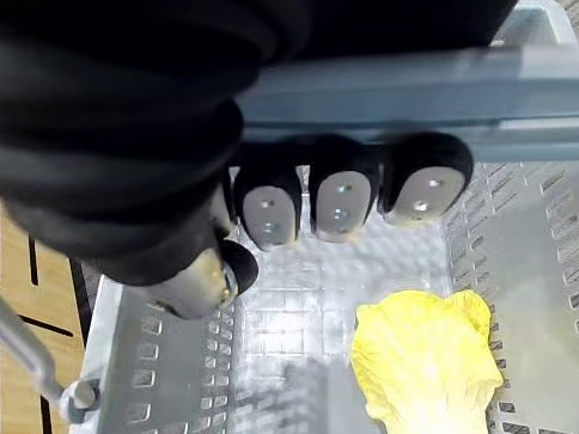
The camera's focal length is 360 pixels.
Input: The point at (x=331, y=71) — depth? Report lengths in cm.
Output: 7
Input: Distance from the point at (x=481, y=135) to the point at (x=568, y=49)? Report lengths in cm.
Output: 2
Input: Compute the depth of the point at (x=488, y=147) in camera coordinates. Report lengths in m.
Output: 0.09
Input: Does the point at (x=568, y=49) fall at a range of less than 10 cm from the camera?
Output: Yes
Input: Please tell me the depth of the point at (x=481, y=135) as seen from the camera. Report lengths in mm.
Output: 83
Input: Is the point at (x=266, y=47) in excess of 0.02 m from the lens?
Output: Yes
